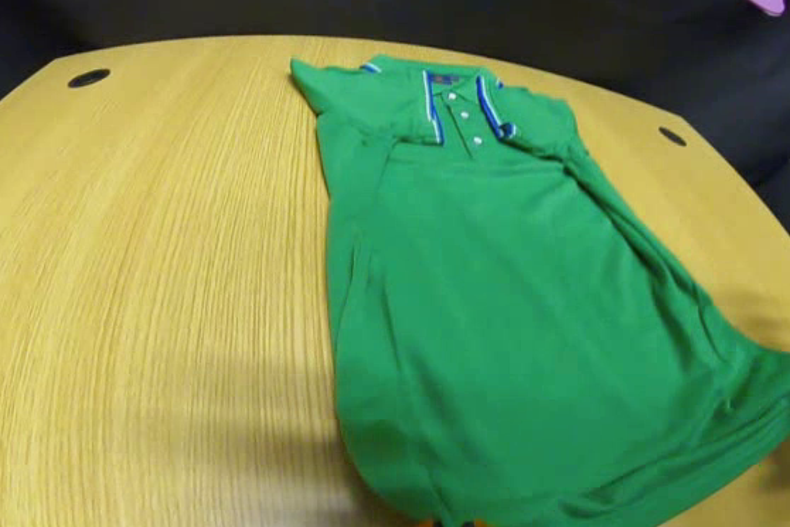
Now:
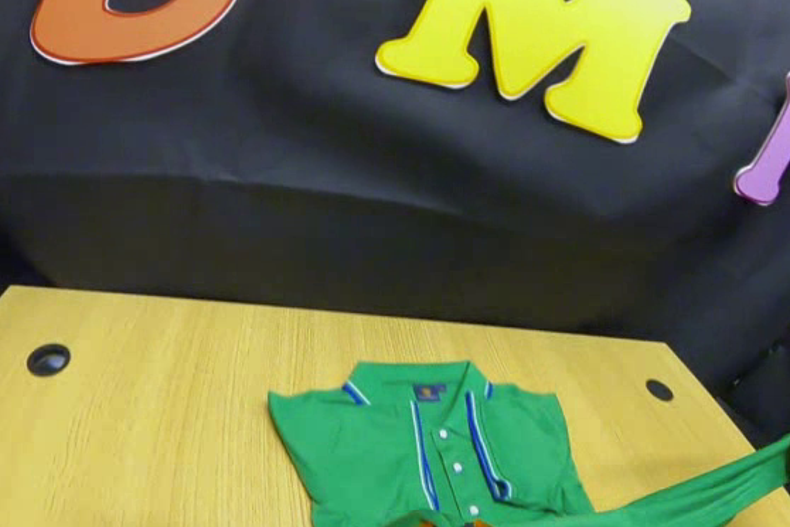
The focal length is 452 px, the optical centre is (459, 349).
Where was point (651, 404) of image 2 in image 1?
[664, 142]
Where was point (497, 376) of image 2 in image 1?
[509, 81]
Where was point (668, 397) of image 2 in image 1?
[682, 143]
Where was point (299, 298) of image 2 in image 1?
[326, 34]
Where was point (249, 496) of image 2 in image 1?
[262, 125]
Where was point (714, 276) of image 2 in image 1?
[725, 63]
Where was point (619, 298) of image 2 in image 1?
[630, 60]
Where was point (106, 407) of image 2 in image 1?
[143, 97]
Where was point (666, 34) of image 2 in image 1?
out of view
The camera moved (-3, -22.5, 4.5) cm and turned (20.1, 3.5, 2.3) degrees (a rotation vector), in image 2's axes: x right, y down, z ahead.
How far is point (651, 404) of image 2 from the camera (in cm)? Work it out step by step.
Match in image 1: (664, 142)
Lens distortion: too large to triangulate
Depth: about 60.7 cm
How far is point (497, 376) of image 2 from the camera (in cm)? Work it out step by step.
Match in image 1: (509, 81)
Lens distortion: too large to triangulate
Depth: about 56.3 cm
